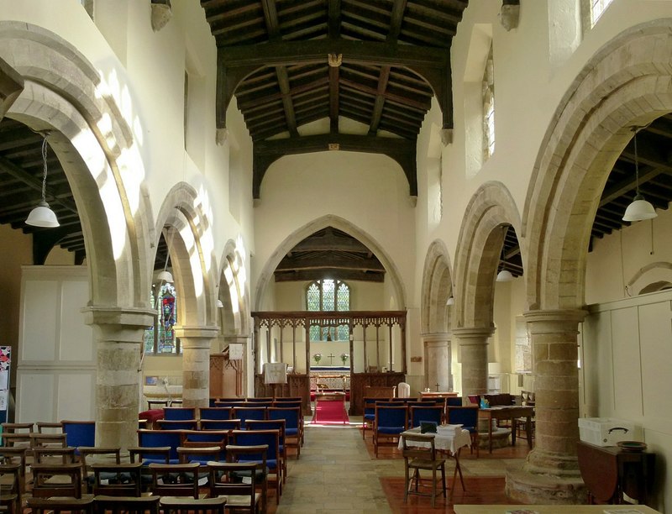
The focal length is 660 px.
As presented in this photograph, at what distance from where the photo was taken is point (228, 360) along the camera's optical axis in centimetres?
1367

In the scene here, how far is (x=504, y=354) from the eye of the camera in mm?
18734

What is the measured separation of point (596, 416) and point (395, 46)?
25.2ft

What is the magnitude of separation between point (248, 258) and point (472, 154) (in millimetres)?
6969

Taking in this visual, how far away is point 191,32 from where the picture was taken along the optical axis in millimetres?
10047

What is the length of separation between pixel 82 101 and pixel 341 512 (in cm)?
459

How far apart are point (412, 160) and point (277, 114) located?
360 centimetres

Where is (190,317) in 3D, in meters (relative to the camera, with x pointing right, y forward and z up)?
(-2.39, 10.86, -0.99)

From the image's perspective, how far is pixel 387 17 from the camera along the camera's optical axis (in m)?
11.5

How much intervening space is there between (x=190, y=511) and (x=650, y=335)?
446 centimetres

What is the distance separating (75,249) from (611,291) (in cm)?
1122

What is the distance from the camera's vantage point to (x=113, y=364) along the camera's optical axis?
6988 millimetres

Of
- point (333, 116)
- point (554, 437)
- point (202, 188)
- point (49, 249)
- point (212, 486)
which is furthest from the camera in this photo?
point (333, 116)

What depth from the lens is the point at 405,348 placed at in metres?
16.8

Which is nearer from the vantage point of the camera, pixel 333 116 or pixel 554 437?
pixel 554 437

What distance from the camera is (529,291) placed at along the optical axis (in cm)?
736

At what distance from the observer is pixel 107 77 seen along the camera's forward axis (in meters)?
6.54

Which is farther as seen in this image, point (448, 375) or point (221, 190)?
point (448, 375)

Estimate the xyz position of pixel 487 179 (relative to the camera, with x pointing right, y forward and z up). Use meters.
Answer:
(2.19, 9.55, 1.12)

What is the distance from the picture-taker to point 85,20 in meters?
6.06

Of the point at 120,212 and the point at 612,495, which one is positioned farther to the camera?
the point at 120,212

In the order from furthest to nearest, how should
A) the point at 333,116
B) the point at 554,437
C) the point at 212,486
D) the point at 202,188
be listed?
the point at 333,116 > the point at 202,188 > the point at 554,437 > the point at 212,486

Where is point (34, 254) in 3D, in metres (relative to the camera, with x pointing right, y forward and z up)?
(-5.76, 12.66, 0.06)
